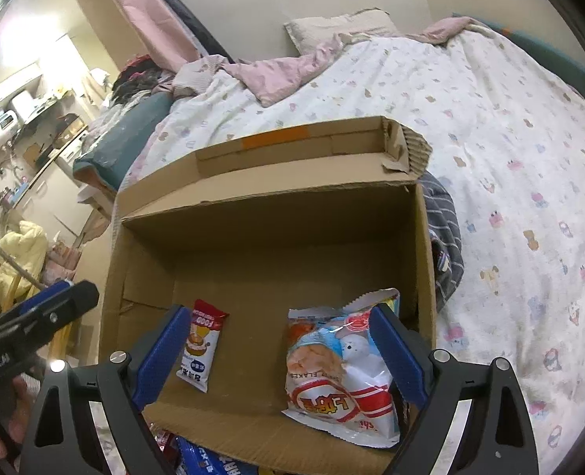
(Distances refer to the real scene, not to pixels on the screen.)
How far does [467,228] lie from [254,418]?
0.958 feet

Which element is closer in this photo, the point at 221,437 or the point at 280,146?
the point at 221,437

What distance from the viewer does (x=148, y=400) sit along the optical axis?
0.06 m

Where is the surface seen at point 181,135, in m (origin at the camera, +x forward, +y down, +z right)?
(0.489, -0.239, -0.255)

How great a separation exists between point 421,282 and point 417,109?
0.40 m

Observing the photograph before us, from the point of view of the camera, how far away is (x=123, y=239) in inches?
8.50

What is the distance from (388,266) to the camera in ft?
0.71

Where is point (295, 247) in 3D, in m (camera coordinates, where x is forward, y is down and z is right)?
(0.253, 0.010, 0.003)

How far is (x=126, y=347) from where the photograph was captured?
197 mm

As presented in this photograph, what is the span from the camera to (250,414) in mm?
178

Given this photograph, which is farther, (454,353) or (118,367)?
(454,353)

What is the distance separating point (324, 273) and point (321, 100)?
439 millimetres

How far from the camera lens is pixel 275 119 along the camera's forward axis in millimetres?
498

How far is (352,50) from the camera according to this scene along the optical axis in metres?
0.61

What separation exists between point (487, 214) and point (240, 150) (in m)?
0.34

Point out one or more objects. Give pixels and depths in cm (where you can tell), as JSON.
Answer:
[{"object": "small red-and-white snack bar", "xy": [202, 347], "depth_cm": 22.8}, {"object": "open cardboard box", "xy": [274, 215], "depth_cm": 18.9}, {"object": "floral quilt", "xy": [506, 144]}]

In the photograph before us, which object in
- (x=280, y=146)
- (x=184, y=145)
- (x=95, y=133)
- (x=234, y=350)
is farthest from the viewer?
(x=95, y=133)

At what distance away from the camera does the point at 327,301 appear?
0.22 metres
